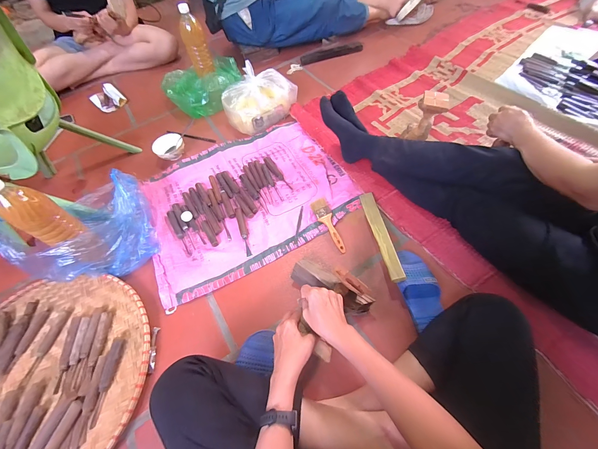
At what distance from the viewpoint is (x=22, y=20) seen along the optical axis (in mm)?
1637

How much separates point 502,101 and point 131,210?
129.0 centimetres

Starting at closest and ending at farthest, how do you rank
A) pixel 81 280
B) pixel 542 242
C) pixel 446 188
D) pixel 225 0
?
pixel 542 242 → pixel 446 188 → pixel 81 280 → pixel 225 0

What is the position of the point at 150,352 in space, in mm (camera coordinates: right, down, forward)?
(-339, 290, 605)

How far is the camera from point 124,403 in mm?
566

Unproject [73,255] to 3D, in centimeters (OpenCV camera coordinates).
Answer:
(-54.4, 7.4, 64.3)

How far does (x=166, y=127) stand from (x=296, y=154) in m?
0.59

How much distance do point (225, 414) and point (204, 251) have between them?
0.43m

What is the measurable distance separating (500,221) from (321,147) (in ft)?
1.85

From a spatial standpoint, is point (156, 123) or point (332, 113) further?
point (156, 123)

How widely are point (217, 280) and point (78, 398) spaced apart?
367 mm

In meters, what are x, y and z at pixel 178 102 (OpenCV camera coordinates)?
(-0.481, -0.486, 1.061)

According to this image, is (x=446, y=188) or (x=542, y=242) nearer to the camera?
(x=542, y=242)

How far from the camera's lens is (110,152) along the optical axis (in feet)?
3.50

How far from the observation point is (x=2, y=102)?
571mm

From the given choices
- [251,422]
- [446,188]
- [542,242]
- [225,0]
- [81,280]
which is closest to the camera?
[251,422]

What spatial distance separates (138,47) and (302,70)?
84.4cm

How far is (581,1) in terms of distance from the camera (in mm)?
1234

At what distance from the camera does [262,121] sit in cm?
99.8

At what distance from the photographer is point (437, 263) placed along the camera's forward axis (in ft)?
2.22

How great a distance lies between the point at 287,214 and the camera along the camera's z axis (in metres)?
0.80

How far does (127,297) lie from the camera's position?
0.69 m

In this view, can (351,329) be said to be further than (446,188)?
No
